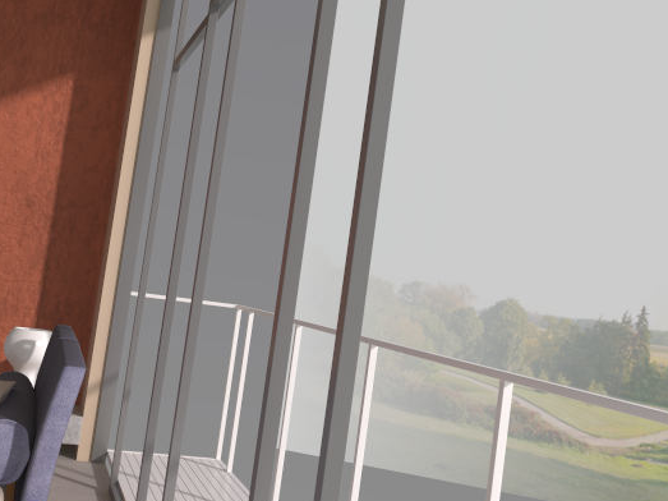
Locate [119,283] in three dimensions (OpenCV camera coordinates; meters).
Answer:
(-1.36, 0.20, 7.31)

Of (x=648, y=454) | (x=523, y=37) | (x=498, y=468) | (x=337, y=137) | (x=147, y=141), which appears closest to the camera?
(x=498, y=468)

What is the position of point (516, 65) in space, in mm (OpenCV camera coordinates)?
(3918, -3957, 23971)

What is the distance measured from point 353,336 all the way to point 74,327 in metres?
5.94

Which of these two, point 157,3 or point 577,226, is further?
point 577,226

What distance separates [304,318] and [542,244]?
5.66 meters

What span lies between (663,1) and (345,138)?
7.53 meters

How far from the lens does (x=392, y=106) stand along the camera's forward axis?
2509 cm

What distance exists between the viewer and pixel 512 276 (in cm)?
2360

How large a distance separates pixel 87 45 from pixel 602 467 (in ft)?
56.5

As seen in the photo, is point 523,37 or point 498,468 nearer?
point 498,468

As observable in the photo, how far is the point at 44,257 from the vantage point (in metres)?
7.78

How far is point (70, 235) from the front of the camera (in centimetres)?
782

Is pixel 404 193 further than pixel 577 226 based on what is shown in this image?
Yes

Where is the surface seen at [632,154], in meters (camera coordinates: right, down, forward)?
(6.10, -1.96, 22.76)

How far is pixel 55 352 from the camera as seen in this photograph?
159 inches

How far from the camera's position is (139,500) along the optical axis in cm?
468

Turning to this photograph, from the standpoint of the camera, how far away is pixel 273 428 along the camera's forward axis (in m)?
2.57

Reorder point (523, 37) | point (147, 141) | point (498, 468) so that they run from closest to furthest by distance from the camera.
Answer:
point (498, 468) → point (147, 141) → point (523, 37)

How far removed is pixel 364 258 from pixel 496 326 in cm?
2179

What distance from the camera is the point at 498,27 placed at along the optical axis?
79.4 feet

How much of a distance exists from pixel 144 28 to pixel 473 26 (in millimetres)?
17946

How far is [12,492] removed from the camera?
4.57 metres
